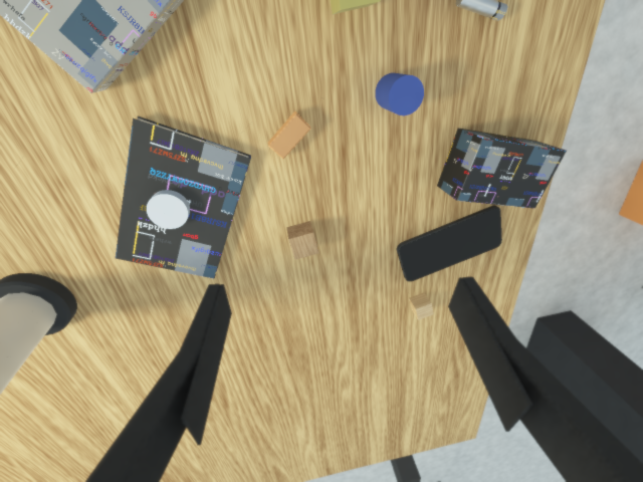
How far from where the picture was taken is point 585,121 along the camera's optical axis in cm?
120.2

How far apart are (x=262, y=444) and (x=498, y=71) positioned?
2.524 ft

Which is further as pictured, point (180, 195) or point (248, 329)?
point (248, 329)

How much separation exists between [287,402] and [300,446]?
0.17 m

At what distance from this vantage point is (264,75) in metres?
0.32

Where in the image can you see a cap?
(168, 209)

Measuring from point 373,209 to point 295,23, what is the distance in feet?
0.73

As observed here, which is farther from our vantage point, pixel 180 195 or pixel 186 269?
pixel 186 269

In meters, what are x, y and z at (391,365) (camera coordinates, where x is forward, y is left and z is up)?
(0.597, -0.134, -0.238)

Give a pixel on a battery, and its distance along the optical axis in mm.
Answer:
[484, 7], 306 mm

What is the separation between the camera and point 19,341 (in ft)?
1.09

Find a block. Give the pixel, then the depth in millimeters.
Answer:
(288, 135), 331 millimeters

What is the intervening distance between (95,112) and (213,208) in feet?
0.47

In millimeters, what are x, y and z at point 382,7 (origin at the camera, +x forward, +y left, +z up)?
(303, -59, 227)

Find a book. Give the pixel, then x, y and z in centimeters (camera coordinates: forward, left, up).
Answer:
(190,177), at (34.1, 14.3, 7.0)

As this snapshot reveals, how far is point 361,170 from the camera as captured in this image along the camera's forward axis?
0.39 m

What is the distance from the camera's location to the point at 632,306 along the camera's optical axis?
1893mm

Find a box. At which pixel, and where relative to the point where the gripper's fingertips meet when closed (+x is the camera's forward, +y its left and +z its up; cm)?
[498, 169], offset (25.1, -19.7, 10.2)

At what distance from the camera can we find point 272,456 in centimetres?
69.5

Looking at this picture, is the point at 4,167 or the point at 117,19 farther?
the point at 4,167

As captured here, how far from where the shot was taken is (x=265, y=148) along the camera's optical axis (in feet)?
1.16

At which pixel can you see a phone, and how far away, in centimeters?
(450, 243), 45.8 centimeters

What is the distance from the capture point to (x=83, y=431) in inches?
21.47
